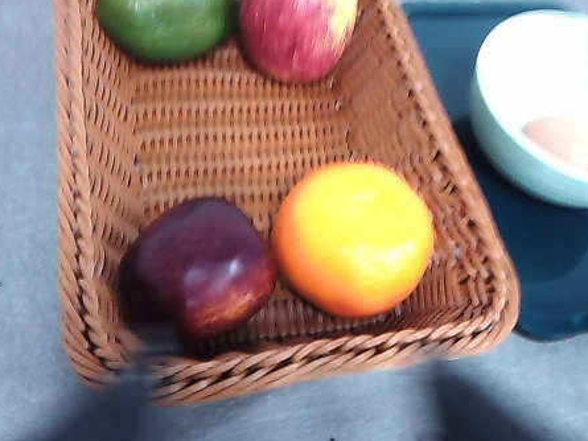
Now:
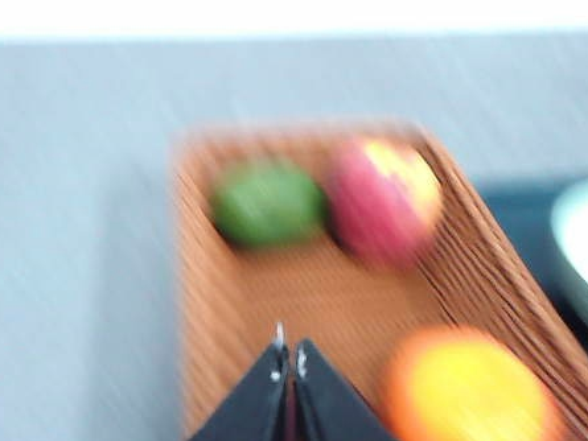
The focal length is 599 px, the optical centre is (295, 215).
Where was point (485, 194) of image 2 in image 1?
[411, 11]
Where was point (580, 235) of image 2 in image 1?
[499, 63]
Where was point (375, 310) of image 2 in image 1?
[281, 134]
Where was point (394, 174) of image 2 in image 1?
out of view
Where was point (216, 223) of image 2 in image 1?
[104, 27]
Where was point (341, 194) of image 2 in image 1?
[250, 1]
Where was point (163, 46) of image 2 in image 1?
out of view
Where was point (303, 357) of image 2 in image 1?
on the gripper
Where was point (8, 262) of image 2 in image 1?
out of view
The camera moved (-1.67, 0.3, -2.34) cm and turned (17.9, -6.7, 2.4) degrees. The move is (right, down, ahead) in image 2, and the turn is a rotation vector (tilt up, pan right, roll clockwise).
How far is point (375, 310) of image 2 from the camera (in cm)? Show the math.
Same point in image 1: (281, 134)
Lens distortion: small
Without the rotation = (281, 134) rotated by (-17.9, 6.7, -2.4) degrees = (352, 322)
Shift in x = 352 - 375 = -23 px
Pixels from centre = 352 - 295 = 57 px
Depth = (focal length * move right - pixels from centre * move ahead) / shift = (599 * (-1.67) - 57 * (-2.34)) / (-23) = (-1000.33 - (-133.38)) / (-23) = -866.95 / (-23) = 37.7 cm
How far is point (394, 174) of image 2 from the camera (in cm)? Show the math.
Same point in image 1: out of view, so can't triangulate
Depth by eye ≈ 38.1 cm
